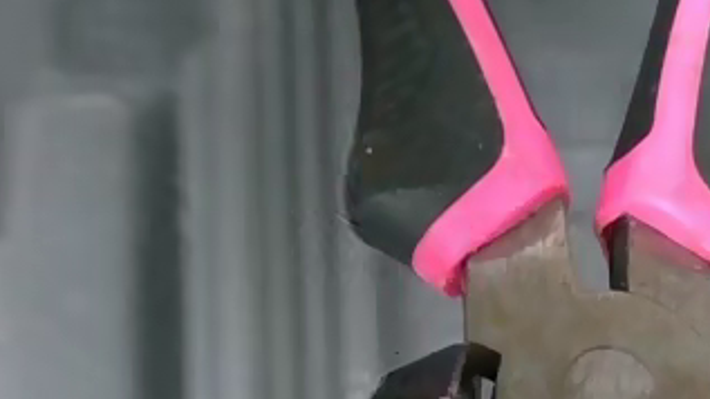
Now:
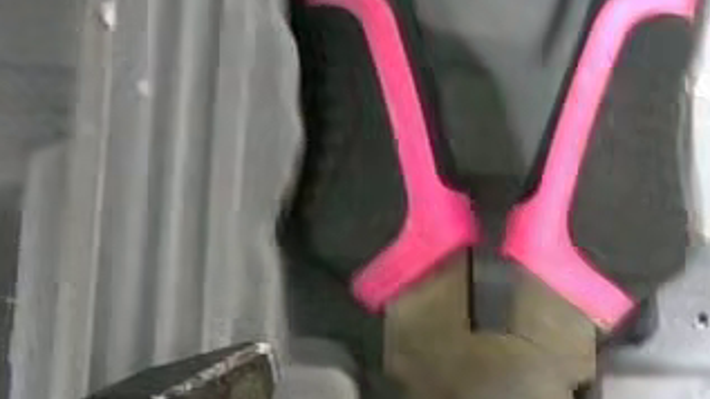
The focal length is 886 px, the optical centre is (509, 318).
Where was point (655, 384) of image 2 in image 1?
out of view
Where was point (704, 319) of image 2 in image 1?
out of view
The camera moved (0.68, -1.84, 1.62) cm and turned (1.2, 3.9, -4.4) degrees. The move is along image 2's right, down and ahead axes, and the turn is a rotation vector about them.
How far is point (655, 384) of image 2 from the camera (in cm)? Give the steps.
Match in image 1: out of view, so can't triangulate
Estimated depth: about 12.1 cm
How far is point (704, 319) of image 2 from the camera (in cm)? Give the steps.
Match in image 1: out of view, so can't triangulate
Estimated depth: about 12.3 cm
